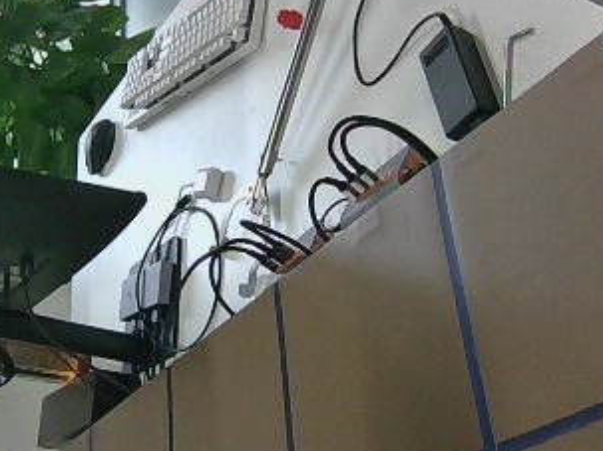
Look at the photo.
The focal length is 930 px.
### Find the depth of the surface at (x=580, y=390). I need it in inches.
23.1 in

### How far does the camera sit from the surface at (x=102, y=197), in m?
1.072 m

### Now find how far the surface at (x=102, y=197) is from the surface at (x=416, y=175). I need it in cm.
44.9 cm

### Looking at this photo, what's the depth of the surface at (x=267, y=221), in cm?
109.4 cm

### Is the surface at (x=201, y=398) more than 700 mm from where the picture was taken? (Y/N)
Y

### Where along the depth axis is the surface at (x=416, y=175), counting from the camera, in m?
0.765 m

